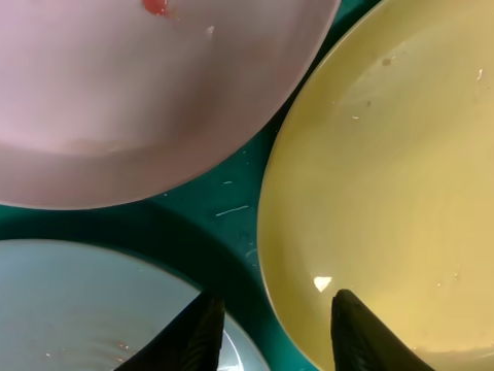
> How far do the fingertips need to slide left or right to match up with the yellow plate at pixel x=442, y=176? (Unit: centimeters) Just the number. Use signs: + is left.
-7
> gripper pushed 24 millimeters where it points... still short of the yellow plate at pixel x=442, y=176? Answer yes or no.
Yes.
